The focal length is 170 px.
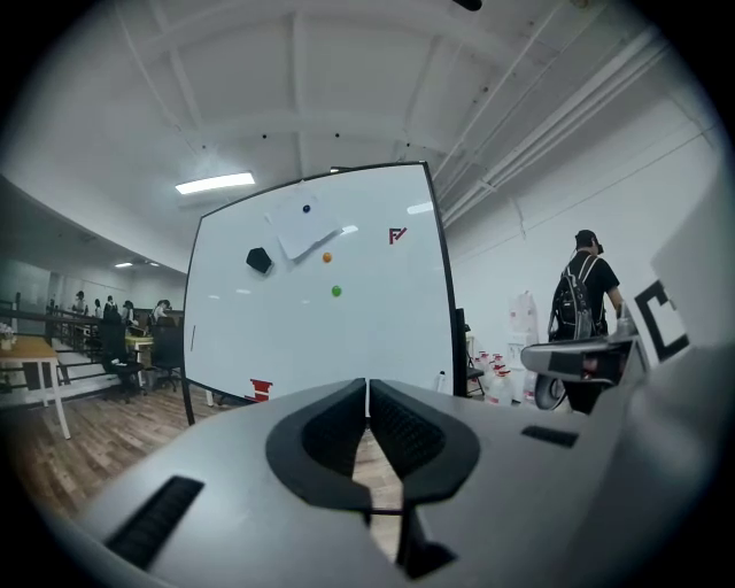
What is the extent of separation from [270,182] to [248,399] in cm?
376.9

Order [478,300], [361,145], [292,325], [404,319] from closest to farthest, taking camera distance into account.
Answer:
[404,319]
[292,325]
[361,145]
[478,300]

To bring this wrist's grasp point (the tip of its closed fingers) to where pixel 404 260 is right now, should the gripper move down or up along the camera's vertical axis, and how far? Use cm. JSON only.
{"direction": "up", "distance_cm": 15.7}

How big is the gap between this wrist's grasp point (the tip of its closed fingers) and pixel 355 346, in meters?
0.412

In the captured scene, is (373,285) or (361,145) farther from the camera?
(361,145)

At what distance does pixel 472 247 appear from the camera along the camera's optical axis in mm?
2918

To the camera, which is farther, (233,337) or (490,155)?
(490,155)

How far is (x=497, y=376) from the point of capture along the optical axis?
153.7 cm

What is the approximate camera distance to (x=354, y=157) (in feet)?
8.356

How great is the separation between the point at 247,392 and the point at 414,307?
68.6cm

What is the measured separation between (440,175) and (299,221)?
327.0cm

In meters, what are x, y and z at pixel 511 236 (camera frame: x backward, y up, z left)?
(-2.079, 0.854, -2.145)

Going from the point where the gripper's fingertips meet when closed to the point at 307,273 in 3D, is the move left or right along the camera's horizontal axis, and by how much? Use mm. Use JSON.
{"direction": "left", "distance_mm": 213}

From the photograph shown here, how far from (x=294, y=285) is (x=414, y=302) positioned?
39.8 centimetres

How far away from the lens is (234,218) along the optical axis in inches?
26.91

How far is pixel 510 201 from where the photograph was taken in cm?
203.0

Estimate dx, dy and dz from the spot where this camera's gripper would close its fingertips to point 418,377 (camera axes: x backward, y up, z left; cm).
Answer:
(-35.3, -19.1, -14.0)

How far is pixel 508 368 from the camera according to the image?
5.907 ft

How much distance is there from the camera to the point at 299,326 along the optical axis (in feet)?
1.781

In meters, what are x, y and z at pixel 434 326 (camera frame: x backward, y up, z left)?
(-0.481, -0.098, -0.196)

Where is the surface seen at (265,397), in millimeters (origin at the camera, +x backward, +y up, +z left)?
(-520, -380, 368)

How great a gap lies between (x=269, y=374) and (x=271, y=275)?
0.361 meters

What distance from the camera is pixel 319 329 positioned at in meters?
0.531

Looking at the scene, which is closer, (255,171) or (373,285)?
(373,285)

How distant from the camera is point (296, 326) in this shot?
544 mm

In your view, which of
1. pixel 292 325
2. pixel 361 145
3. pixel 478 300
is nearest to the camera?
pixel 292 325

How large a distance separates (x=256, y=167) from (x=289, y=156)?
68.6 cm
